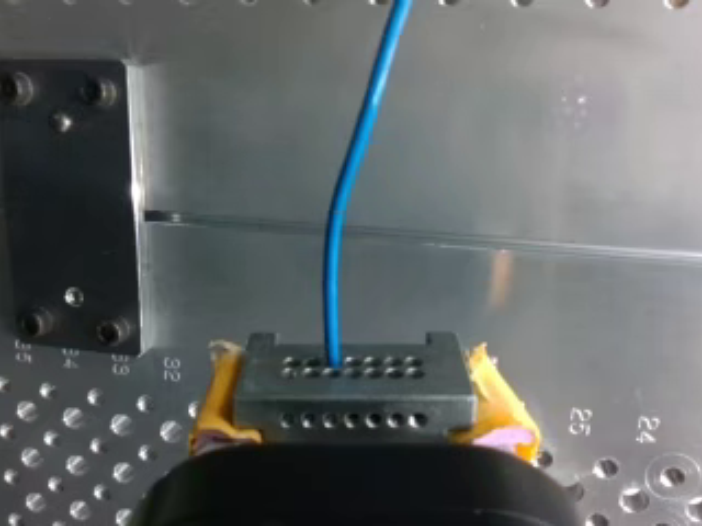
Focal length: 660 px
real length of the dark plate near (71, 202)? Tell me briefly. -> Best guess, 0.097 metres.
